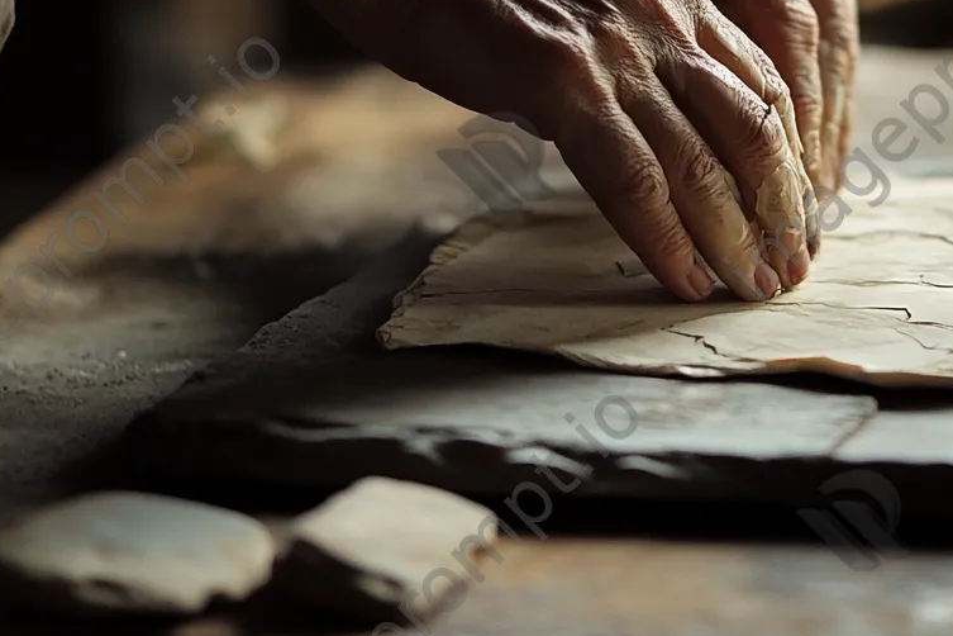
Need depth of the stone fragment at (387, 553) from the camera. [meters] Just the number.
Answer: 0.880
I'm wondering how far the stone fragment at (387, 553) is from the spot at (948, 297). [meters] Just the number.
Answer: 0.273
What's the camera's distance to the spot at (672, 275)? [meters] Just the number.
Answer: 1.051
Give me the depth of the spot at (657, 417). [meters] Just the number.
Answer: 0.966
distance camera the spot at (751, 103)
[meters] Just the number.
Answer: 1.046
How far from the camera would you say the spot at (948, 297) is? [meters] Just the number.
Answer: 1.058
